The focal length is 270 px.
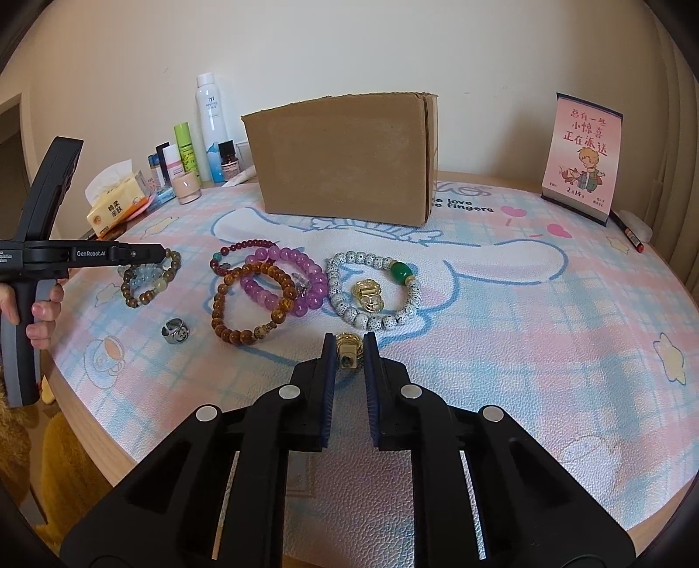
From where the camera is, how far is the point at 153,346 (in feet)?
0.459

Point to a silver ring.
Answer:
[175, 332]

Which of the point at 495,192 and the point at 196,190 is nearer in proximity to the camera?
the point at 495,192

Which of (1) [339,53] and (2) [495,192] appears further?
(1) [339,53]

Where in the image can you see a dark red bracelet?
(232,251)

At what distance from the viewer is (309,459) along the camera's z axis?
0.287ft

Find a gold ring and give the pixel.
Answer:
(348, 352)

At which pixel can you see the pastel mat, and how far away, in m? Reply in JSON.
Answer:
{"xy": [525, 306], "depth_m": 0.143}

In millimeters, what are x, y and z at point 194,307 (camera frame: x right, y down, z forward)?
(-110, 22, 170)

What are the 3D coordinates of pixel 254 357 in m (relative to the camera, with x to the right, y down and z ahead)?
(-0.049, 0.043, 0.131)

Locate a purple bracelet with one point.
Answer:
(314, 271)

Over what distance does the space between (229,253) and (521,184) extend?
0.419 meters

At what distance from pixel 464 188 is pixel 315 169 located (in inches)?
7.54

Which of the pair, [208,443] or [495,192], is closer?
[208,443]

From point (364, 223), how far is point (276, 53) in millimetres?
400

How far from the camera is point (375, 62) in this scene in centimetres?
33.4

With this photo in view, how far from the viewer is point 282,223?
10.48 inches

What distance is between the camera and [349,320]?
0.146 m

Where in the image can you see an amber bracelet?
(228,326)

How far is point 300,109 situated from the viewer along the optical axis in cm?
19.6

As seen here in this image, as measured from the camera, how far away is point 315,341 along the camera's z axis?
0.139 m

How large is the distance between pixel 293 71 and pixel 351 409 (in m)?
0.507

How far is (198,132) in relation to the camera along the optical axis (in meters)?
0.467
